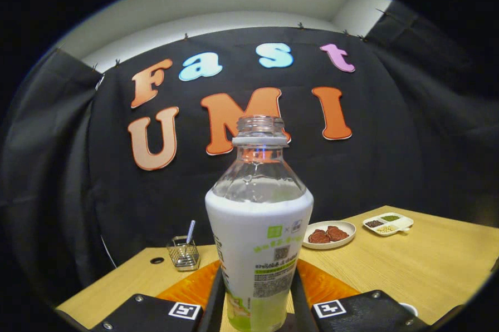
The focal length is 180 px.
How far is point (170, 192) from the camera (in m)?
0.69
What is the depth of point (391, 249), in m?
0.33
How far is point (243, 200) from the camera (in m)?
0.08
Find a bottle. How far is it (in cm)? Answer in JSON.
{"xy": [258, 242], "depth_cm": 8.2}
